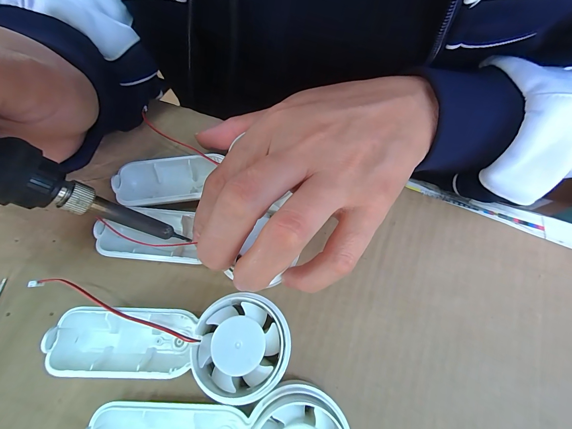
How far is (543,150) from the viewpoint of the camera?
139mm

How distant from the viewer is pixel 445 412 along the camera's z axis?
0.439 ft

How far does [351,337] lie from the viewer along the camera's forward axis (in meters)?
0.146

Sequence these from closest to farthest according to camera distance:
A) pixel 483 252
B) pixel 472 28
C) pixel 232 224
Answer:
1. pixel 232 224
2. pixel 472 28
3. pixel 483 252

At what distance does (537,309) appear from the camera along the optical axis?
158 millimetres

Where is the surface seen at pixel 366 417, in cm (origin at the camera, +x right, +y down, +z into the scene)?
(4.0, 10.1, 13.2)

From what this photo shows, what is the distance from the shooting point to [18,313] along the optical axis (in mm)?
141

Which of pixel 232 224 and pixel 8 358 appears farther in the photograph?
pixel 8 358

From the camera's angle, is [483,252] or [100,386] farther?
[483,252]

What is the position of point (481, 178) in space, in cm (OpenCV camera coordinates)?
(11.8, -2.2, 16.0)

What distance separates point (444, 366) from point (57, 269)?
0.221 m

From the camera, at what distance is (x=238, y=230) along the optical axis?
0.332ft

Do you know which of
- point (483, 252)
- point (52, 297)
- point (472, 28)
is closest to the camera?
point (472, 28)

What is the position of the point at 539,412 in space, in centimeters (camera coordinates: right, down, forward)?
(13.1, 10.2, 13.7)

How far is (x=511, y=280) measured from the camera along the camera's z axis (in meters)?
0.164

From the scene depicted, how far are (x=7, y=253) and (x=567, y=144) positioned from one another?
312mm

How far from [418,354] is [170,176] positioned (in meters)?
0.180

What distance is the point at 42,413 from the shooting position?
0.125 meters

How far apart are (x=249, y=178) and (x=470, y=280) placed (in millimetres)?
152

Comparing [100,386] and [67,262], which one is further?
[67,262]

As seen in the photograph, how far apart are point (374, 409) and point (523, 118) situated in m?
0.168

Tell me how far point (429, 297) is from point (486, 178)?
0.078 m

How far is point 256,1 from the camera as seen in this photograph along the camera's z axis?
0.520 feet
